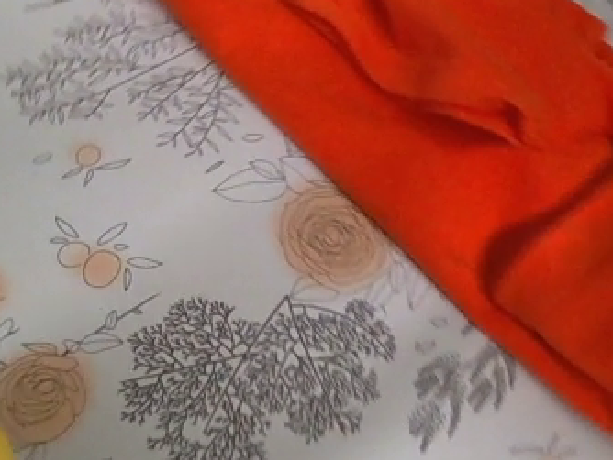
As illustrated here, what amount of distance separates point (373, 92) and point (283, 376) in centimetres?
11.0

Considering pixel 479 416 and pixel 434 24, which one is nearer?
pixel 479 416

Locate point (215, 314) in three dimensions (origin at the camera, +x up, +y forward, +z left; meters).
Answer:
(-0.027, 0.232, 0.029)

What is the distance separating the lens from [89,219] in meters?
0.24

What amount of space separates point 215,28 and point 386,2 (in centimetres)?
6.7

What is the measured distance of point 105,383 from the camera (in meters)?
0.22

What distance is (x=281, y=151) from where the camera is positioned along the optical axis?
26.2cm

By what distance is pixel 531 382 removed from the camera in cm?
23.8

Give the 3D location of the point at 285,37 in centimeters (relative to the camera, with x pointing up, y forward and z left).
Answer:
(7.4, 27.3, 0.8)

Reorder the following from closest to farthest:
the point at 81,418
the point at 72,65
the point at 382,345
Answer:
the point at 81,418
the point at 382,345
the point at 72,65

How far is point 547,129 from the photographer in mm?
264

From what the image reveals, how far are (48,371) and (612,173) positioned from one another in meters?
0.20

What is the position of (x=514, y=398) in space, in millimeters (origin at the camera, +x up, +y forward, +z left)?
(-56, 234, -69)

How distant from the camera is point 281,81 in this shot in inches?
10.56

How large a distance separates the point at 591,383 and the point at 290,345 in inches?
3.89

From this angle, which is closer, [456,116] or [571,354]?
[571,354]

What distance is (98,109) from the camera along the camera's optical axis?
0.846 feet

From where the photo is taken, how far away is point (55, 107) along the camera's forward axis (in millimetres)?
256

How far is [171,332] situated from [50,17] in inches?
5.23

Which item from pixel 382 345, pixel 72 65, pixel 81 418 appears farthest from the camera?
pixel 72 65

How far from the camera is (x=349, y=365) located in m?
0.23

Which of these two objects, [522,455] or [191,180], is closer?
[522,455]

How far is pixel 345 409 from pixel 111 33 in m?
0.16
